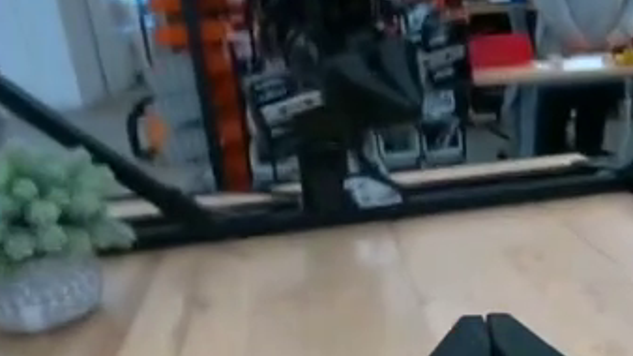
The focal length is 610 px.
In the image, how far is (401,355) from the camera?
416 mm

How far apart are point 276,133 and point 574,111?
239.0 cm

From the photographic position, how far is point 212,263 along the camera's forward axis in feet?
2.027

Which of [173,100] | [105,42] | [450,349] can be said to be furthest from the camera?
[105,42]

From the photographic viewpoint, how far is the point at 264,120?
46.4 cm

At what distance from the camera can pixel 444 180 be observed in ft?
2.430

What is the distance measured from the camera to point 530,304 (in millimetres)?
455

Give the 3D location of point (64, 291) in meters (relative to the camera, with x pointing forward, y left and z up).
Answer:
(0.509, 0.195, -0.091)

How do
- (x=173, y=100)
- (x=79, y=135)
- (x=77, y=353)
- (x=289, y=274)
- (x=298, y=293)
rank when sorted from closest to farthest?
(x=77, y=353) → (x=298, y=293) → (x=289, y=274) → (x=79, y=135) → (x=173, y=100)

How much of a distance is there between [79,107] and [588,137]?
3.872 m

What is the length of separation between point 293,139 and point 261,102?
0.037 meters

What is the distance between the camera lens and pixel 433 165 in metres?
2.256

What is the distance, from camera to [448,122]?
226.8 cm

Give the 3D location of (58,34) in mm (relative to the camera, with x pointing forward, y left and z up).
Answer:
(4952, 1853, 1035)

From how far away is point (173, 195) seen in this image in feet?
2.200

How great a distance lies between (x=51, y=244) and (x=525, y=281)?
1.220ft

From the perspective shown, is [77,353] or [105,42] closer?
[77,353]

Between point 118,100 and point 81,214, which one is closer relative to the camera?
point 81,214

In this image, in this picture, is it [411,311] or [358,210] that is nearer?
[411,311]

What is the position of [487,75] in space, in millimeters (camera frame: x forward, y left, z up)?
(2207, -636, 378)

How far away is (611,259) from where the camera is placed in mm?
511

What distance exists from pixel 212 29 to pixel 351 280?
209.1 cm

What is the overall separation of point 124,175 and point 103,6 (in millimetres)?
4717
